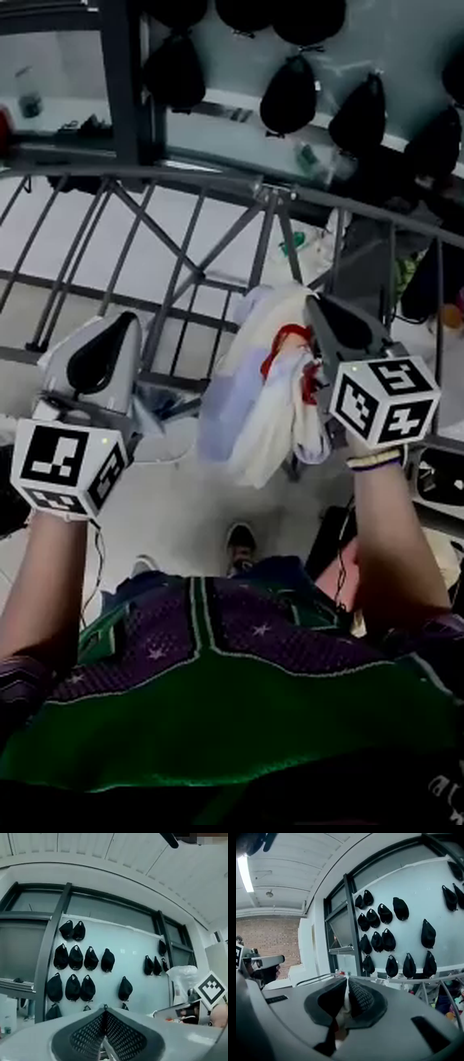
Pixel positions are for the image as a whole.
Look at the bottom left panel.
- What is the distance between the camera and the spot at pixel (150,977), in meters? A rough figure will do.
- About 1.21 m
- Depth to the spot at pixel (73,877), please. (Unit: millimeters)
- About 1177 mm
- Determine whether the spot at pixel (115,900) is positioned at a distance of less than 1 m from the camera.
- Nope
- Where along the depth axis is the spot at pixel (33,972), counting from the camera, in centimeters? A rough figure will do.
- About 81 cm
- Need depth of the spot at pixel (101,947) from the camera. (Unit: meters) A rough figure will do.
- About 1.12 m
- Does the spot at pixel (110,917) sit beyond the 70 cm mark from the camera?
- Yep
